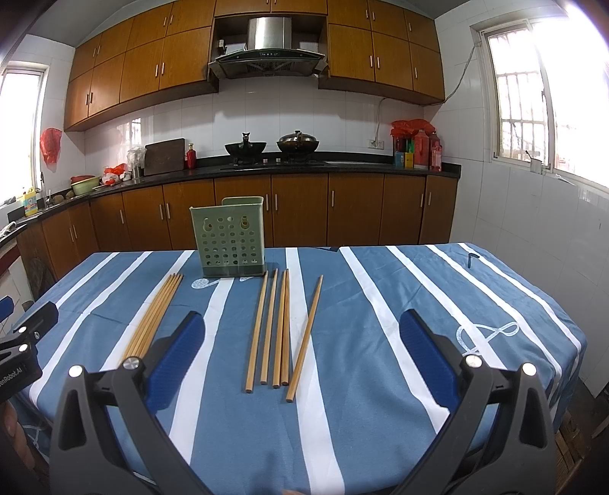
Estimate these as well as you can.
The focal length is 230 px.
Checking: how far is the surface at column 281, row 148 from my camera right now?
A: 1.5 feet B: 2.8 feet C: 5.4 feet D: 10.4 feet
C
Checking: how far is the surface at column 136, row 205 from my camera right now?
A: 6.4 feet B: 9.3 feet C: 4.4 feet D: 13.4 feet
C
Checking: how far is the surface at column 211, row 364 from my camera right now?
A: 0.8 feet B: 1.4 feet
A
